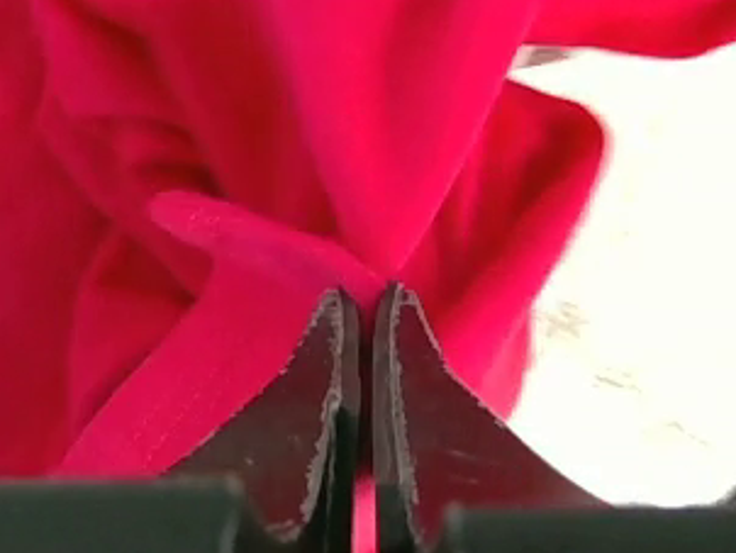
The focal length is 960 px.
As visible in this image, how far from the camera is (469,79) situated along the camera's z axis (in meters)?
0.193

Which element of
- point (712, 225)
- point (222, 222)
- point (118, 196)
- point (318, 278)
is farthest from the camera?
point (712, 225)

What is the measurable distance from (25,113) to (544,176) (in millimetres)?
151

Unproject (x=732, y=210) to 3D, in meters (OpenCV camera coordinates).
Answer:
(0.144, -0.026, 0.375)

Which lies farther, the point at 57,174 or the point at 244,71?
the point at 57,174

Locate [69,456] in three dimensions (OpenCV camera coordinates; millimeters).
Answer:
(-71, 43, 233)

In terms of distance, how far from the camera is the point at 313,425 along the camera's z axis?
0.306 ft

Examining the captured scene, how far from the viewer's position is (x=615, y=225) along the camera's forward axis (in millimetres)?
348

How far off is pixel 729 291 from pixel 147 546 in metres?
0.378

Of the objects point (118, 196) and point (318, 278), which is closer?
point (318, 278)

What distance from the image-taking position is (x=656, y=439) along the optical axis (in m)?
0.376

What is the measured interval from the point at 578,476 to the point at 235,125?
0.203 metres

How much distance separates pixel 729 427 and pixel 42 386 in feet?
0.901

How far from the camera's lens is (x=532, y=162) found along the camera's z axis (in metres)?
0.293

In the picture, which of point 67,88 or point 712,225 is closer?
point 67,88

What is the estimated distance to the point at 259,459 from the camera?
3.35 inches

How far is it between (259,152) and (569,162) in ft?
0.370

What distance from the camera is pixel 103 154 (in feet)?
0.799

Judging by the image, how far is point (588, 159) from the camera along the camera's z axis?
0.986ft

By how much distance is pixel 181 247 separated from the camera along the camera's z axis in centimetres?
23.9

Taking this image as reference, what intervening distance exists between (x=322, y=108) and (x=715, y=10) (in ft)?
0.368

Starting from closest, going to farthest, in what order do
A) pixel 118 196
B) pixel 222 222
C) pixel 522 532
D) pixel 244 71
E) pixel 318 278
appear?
pixel 522 532
pixel 318 278
pixel 222 222
pixel 244 71
pixel 118 196

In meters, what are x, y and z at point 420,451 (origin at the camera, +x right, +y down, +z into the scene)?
(0.005, 0.015, 0.086)
